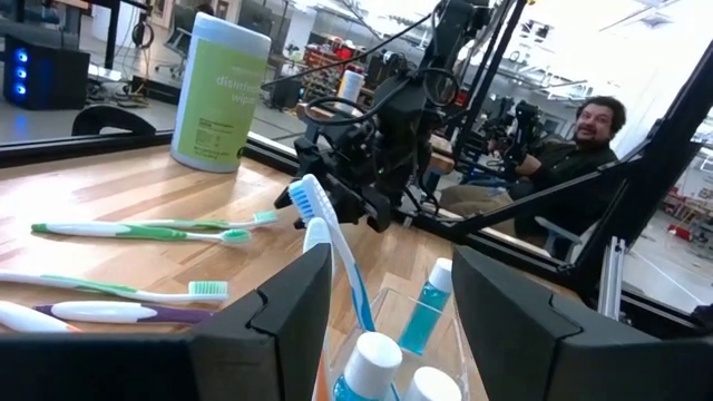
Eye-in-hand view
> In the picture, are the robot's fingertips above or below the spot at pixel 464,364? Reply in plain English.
The robot's fingertips appear above the spot at pixel 464,364 in the picture.
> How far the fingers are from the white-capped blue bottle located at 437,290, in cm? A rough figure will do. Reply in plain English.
The gap from the gripper tips to the white-capped blue bottle located at 437,290 is around 25 centimeters.
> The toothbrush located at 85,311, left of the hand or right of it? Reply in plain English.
In the photo, the toothbrush located at 85,311 is found to the left of the gripper.
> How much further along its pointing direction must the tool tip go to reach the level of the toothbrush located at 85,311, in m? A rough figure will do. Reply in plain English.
Looking down the gripper's axis, the fingertips are behind the toothbrush located at 85,311 by 0.13 meters.
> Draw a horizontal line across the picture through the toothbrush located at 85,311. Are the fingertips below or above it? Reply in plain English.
The fingertips appear above the toothbrush located at 85,311 in the picture.
